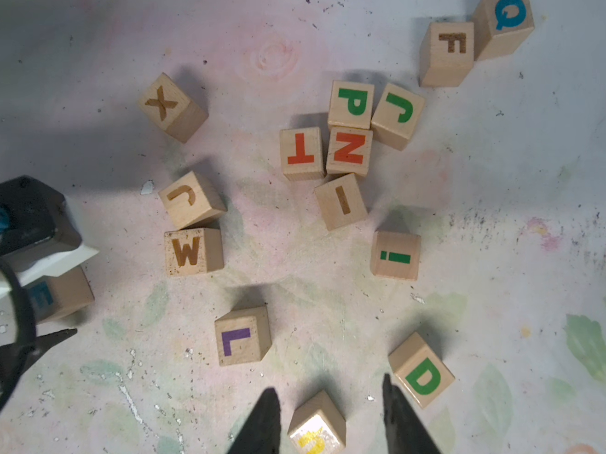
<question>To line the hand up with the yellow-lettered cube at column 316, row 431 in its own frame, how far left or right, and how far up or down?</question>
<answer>It's 0.6 centimeters to the left and 12.4 centimeters down in the gripper's frame.</answer>
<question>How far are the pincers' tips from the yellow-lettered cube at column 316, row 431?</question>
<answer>14.0 centimeters, roughly.</answer>
